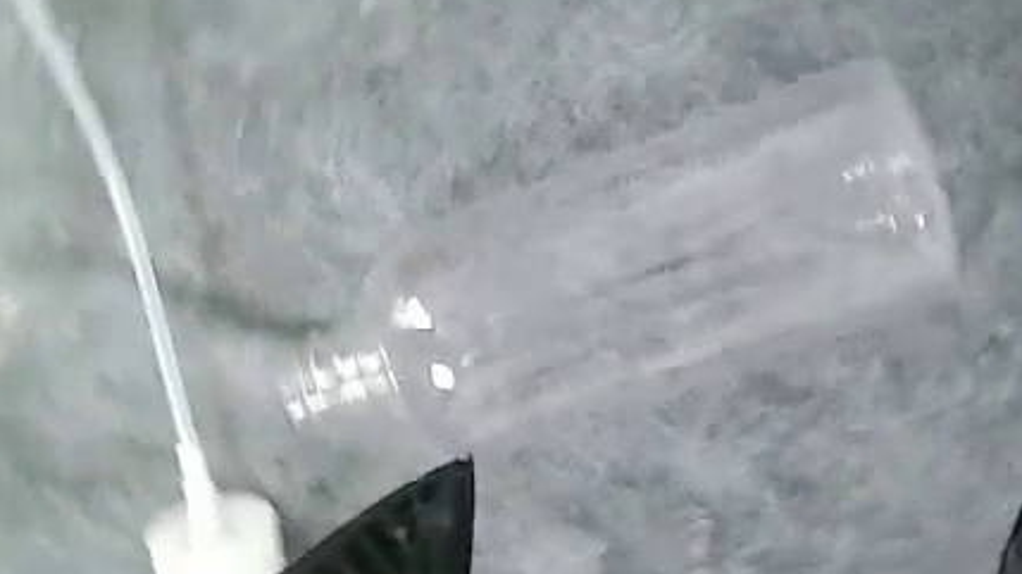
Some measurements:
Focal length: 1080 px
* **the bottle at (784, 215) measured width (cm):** 4.3
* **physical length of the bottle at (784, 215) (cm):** 12.9
